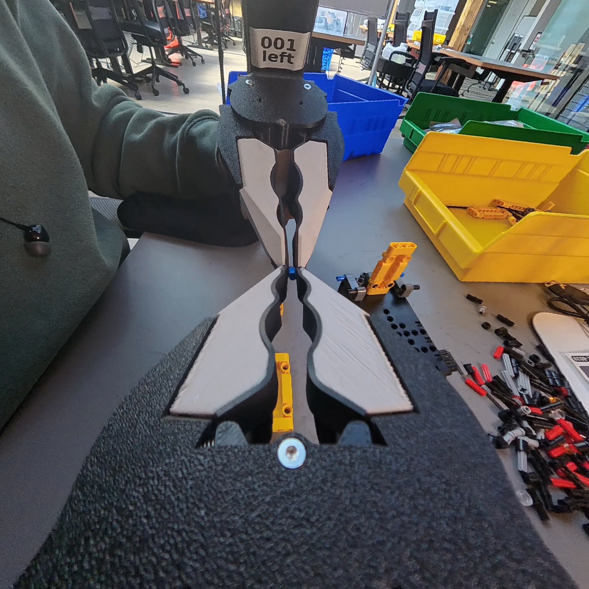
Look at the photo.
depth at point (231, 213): 12.0 inches
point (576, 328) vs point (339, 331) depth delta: 7.0 inches
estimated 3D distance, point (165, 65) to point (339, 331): 208.5 inches
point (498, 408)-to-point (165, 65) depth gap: 136.2 inches
